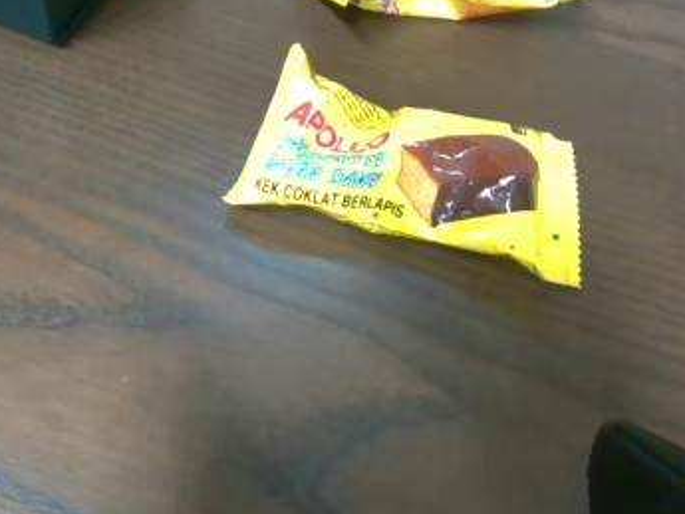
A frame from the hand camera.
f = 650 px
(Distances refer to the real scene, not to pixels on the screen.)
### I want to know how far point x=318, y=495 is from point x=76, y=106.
about 146 millimetres

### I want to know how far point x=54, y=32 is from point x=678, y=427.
about 239 millimetres

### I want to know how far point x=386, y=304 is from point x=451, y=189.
about 40 millimetres

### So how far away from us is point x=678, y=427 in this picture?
about 209 millimetres

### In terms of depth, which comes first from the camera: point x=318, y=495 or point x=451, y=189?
point x=318, y=495

